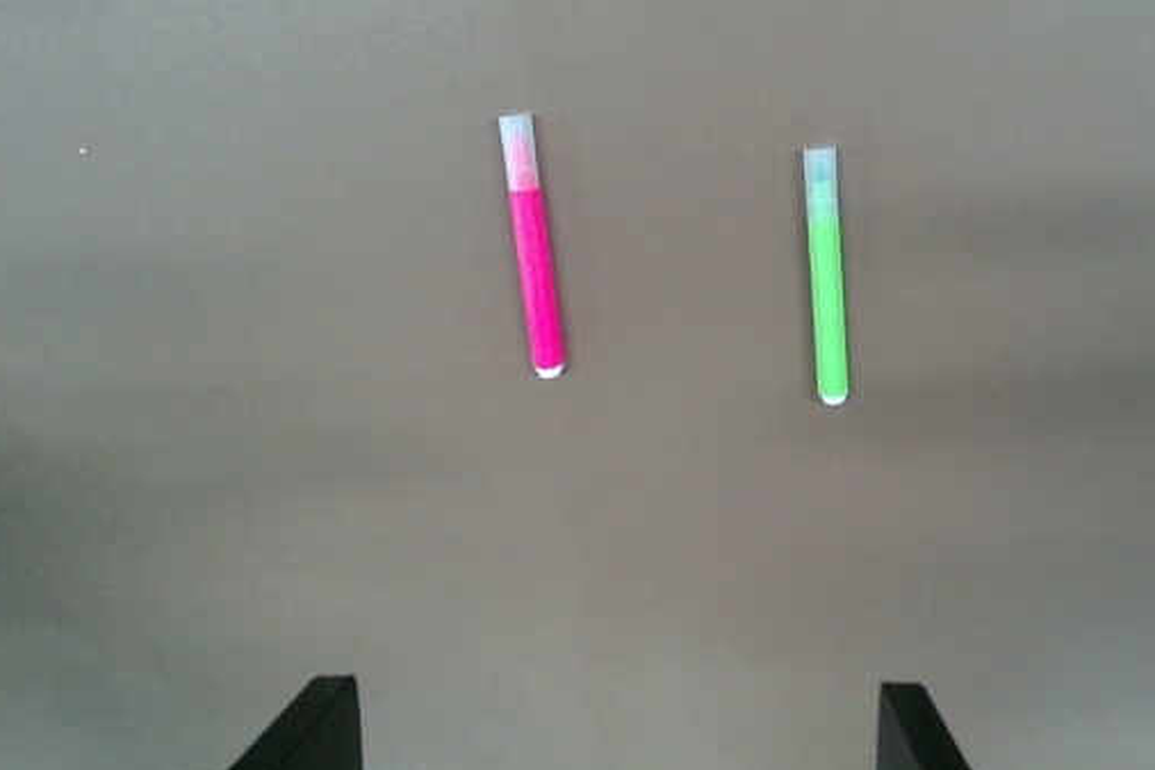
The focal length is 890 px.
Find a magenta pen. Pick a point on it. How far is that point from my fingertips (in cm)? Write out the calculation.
Where the fingertips would meet: pixel (628, 705), depth ~ 16.4 cm
Magenta pen: pixel (538, 249), depth ~ 44.6 cm
Ahead = object depth - fingertip depth = 44.6 - 16.4 = 28.2 cm
Right of the fingertips ~ -6.4 cm
Down from the fingertips ~ -12.8 cm
Total distance = sqrt(ahead**2 + right**2 + down**2) = sqrt(28.2**2 + (-6.4)**2 + (-12.8)**2) = 31.6 cm
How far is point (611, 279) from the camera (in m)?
0.455
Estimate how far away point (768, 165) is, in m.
0.435
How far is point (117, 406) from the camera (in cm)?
48.2
